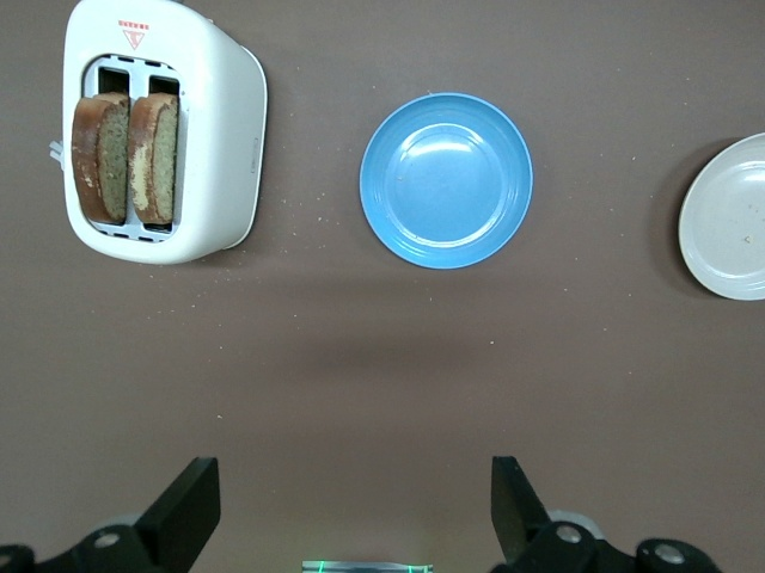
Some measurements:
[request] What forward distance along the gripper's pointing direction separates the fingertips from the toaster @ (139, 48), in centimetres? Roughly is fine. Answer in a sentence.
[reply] The axial distance from the jaws to the toaster @ (139, 48) is 23 cm.
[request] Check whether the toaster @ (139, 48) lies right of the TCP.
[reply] nope
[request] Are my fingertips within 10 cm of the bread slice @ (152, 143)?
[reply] nope
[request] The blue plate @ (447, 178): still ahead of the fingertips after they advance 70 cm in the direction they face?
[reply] nope
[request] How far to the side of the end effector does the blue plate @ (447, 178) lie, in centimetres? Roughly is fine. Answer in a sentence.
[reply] In the left-right direction, the blue plate @ (447, 178) is displaced from the claw by 8 cm right.
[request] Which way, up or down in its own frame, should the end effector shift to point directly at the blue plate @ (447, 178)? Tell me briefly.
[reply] Go up.
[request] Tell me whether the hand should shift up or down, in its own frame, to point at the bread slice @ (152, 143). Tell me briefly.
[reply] Move the gripper up.
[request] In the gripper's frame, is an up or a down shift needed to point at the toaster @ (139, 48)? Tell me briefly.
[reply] Move up.
